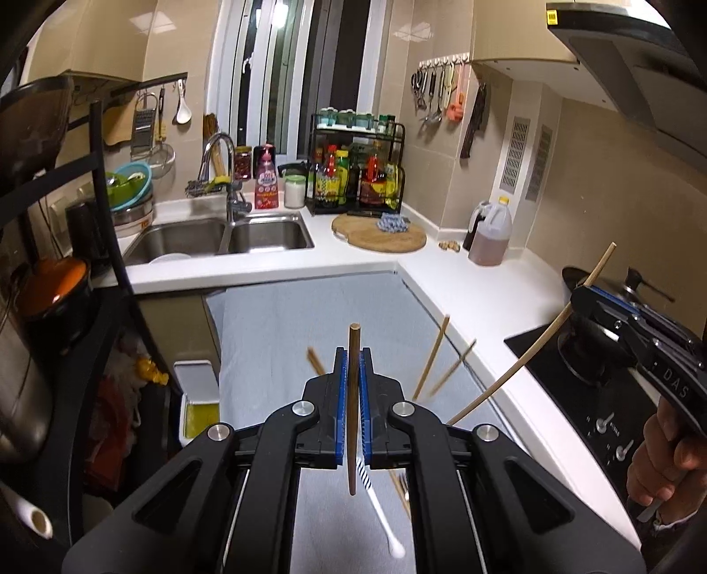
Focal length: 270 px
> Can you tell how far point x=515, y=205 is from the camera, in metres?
About 0.833 m.
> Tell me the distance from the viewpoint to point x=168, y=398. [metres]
I'd estimate 0.705 m.
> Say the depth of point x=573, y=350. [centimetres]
I'd say 51.0 cm.
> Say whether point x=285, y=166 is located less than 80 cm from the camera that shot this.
nope
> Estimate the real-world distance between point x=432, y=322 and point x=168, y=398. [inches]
That's roughly 34.5 in.
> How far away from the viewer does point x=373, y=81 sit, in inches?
The camera is 40.3 in from point x=373, y=81.
